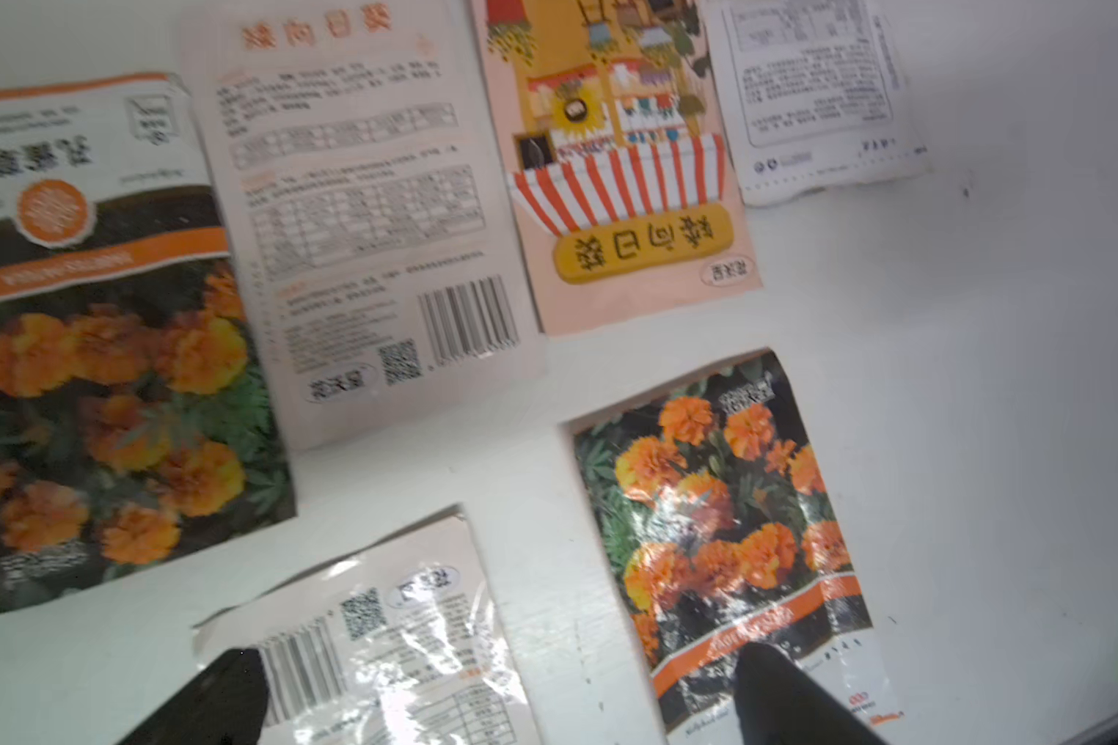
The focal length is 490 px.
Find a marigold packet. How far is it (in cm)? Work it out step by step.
Position in the image: (42, 199)
Endpoints: (2, 91), (159, 562)
Apparent size = √((159 − 2)² + (562 − 91)²) = 496 px
True size ≈ 17.8 cm
Depth = focal length × true size ÷ apparent size = 490 × 17.8 ÷ 496 = 17.6 cm
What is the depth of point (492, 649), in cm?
20.8
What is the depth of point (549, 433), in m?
0.218
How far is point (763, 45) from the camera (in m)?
0.243
